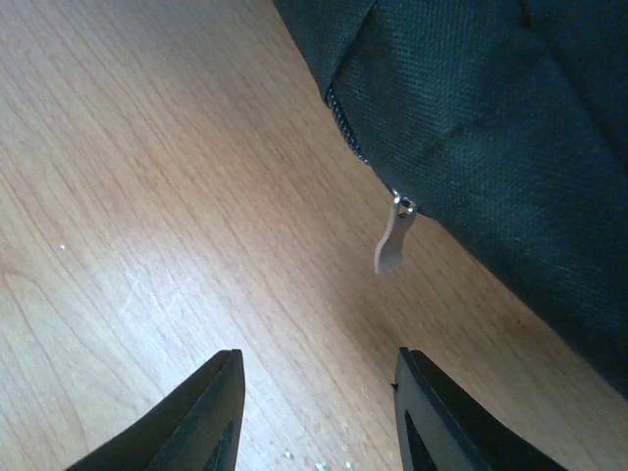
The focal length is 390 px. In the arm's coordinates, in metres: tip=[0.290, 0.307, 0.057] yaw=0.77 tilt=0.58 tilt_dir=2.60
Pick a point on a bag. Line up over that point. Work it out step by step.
Bag: at (485, 108)
Where the gripper would land: (339, 341)
Error right in the picture ≈ 0.032 m
Error up in the picture ≈ 0.049 m
Picture right, in the arm's axes = (cos(yaw), sin(yaw)) = (cos(0.77), sin(0.77)) = (0.718, 0.696)
Picture up, in the arm's axes = (-sin(yaw), cos(yaw)) = (-0.696, 0.718)
Move = error right × picture right + error up × picture up = 0.032 × (0.718, 0.696) + 0.049 × (-0.696, 0.718) = (-0.011, 0.057) m
Target = tip + move = (0.290, 0.307) + (-0.011, 0.057) = (0.279, 0.364) m
Distance to move = √((-0.011)² + 0.057²) = 0.058 m
Lined up already (within 0.02 m)? 0.058 ≥ 0.02, so no
